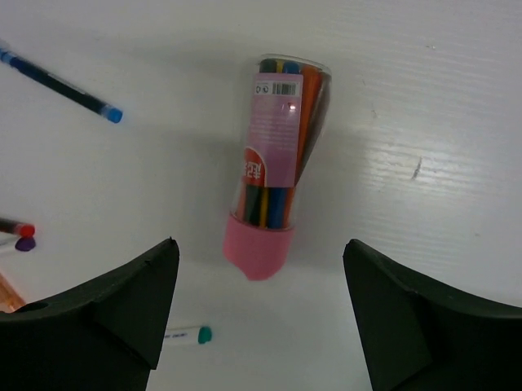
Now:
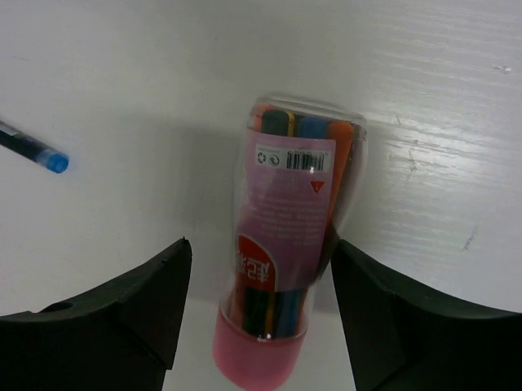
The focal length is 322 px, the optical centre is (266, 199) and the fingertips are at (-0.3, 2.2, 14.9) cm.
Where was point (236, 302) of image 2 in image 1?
[241, 200]
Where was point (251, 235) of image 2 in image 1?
[250, 145]
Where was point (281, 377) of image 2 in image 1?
[275, 264]
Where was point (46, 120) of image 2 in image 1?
[108, 84]
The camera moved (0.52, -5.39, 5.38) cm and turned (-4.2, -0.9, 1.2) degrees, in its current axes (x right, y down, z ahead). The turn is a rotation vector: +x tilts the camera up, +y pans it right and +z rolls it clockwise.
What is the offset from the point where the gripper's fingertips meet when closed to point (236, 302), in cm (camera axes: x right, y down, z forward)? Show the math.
Match in image 1: (241, 200)
Lens distortion: small
Corrected for the turn = (241, 200) rotated by (4.2, 0.9, -1.2) degrees = (246, 177)
Disparity in y = 177 − 302 = -125 px
Pixels from centre = 177 − 199 = -22 px
Depth = (focal length × move down − pixels from centre × move ahead) / disparity = (322 × (-5.39) − (-22) × 5.38) / (-125) = (-1735.58 − (-118.36)) / (-125) = -1617.22 / (-125) = 12.9 cm
Right of the camera = (x − centre x) × depth / focal length = (236 − 266) × 12.9 / 322 = -1.2 cm
Down from the camera = (y − centre y) × depth / focal length = (302 − 199) × 12.9 / 322 = 4.1 cm
From the fingertips = (right, down, depth) − fingertips = (-1.2, 4.1, 12.9) − (-0.3, 2.2, 14.9) = (-0.9, 1.9, -2.0) cm
Between the fingers? maybe
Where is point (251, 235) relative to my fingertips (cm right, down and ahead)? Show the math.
Match in image 1: (250, 145)
Lens distortion: small
Corrected for the turn = (250, 145) rotated by (4.2, 0.9, -1.2) degrees = (253, 121)
Disparity in y = 121 − 235 = -114 px
Pixels from centre = 121 − 199 = -78 px
Depth = (focal length × move down − pixels from centre × move ahead) / disparity = (322 × (-5.39) − (-78) × 5.38) / (-114) = (-1735.58 − (-419.64)) / (-114) = -1315.94 / (-114) = 11.5 cm
Right of the camera = (x − centre x) × depth / focal length = (251 − 266) × 11.5 / 322 = -0.5 cm
Down from the camera = (y − centre y) × depth / focal length = (235 − 199) × 11.5 / 322 = 1.3 cm
From the fingertips = (right, down, depth) − fingertips = (-0.5, 1.3, 11.5) − (-0.3, 2.2, 14.9) = (-0.2, -0.9, -3.4) cm
Between the fingers? no
